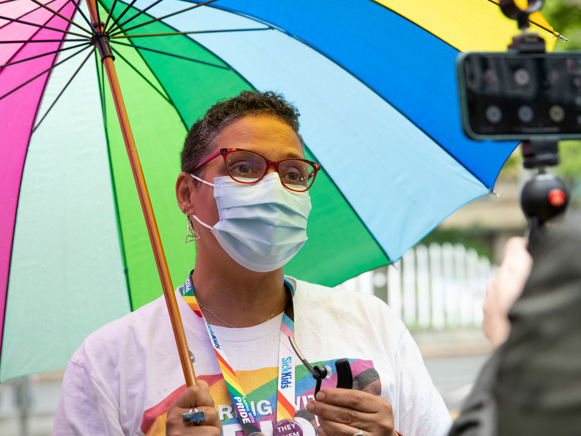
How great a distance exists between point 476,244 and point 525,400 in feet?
77.0

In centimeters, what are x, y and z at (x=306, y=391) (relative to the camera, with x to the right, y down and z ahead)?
(5, 59, 226)

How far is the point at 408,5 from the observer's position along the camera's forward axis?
8.97ft

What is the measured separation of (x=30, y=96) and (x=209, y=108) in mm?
763

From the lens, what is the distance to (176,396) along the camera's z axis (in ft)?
7.34

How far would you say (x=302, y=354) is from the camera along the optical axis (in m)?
2.38

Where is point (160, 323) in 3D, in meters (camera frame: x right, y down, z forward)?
(-0.48, 0.39, 2.42)

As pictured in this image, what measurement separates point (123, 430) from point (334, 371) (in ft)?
2.47

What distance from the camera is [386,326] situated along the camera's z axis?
2.52m

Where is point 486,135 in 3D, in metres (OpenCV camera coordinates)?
(0.37, -0.16, 1.27)

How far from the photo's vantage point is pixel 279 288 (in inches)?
101

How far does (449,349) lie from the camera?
52.5 feet

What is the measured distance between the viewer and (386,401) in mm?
2119

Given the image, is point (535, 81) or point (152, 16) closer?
point (535, 81)

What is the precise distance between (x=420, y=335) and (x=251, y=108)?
48.5 feet

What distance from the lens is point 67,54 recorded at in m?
2.80

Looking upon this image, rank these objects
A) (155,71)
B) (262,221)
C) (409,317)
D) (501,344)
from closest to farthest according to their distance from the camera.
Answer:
(501,344) < (262,221) < (155,71) < (409,317)

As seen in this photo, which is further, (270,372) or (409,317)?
(409,317)

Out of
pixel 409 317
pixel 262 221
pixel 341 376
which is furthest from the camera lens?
pixel 409 317

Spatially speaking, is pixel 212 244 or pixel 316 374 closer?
pixel 316 374

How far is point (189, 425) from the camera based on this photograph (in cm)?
192

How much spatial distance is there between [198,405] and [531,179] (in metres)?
1.17

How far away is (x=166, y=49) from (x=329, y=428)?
173 centimetres
